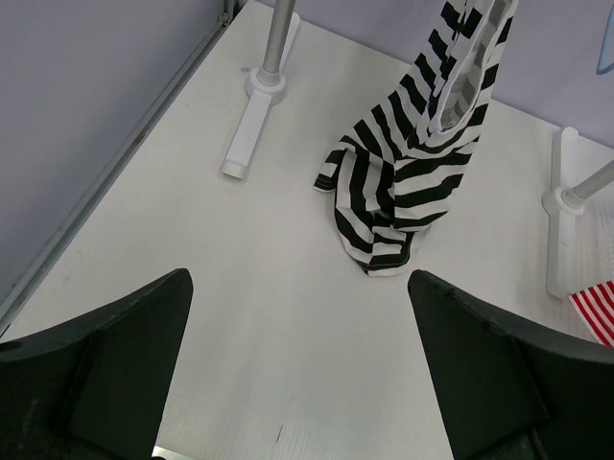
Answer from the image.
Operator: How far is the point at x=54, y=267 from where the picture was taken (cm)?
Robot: 39.1 centimetres
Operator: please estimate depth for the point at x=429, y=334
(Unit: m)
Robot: 0.131 metres
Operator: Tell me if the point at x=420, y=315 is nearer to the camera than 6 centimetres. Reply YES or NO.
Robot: NO
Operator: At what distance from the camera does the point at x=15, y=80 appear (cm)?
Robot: 32.0 centimetres
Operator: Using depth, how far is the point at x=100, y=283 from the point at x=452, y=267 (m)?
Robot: 0.431 metres
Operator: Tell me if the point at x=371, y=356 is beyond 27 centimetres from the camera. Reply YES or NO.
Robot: YES
